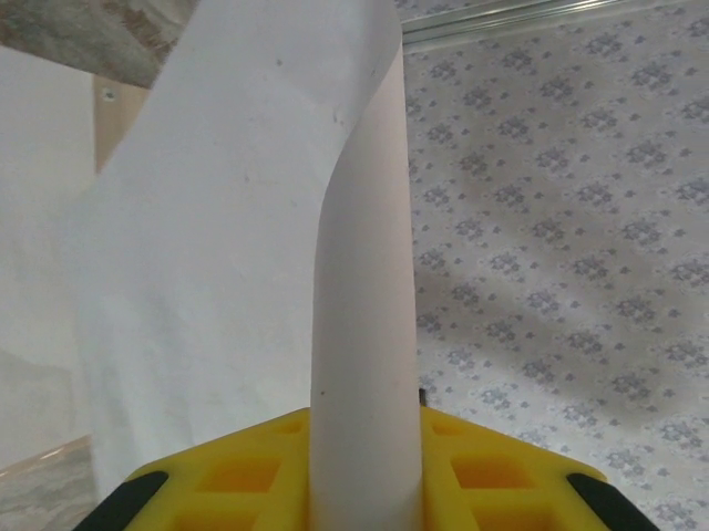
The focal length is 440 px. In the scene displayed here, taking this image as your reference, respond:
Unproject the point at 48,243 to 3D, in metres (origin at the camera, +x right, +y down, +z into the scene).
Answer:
(-0.238, -0.017, 0.328)

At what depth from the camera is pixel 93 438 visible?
36.9 centimetres

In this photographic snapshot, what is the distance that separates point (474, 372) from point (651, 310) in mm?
288

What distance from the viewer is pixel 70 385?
13.75 inches

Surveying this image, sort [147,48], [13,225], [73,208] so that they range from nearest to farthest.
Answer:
[13,225] < [73,208] < [147,48]

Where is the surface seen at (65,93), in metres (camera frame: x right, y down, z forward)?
(-0.227, -0.134, 0.332)

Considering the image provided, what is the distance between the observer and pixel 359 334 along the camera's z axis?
6.7 cm

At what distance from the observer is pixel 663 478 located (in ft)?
2.054

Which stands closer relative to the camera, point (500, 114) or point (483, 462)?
point (483, 462)

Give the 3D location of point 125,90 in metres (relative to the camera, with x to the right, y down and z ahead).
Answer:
(-0.203, -0.153, 0.373)

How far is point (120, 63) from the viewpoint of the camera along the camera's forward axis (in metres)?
0.371

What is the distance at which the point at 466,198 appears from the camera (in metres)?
0.772

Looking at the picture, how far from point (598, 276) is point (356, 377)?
0.711 m

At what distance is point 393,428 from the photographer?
0.064m

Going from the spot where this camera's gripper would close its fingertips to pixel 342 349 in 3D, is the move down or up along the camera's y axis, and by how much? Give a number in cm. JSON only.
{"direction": "up", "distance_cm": 2.2}

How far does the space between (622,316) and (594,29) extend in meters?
0.451

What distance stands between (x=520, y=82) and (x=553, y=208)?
0.223 m

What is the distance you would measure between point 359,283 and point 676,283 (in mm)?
719

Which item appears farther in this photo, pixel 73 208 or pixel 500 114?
pixel 500 114

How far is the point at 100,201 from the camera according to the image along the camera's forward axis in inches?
14.04

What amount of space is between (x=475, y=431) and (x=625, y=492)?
2.479ft

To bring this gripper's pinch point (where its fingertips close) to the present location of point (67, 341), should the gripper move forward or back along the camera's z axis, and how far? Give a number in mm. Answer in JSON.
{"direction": "forward", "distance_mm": 252}

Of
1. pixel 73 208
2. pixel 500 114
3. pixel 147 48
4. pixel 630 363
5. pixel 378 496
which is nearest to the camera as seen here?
pixel 378 496

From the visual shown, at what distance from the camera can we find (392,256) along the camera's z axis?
73 mm

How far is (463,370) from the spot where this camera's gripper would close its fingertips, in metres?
0.715

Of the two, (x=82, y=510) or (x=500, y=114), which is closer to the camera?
(x=82, y=510)

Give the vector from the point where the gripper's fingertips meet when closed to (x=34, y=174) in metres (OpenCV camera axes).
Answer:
(-0.241, -0.103, 0.224)
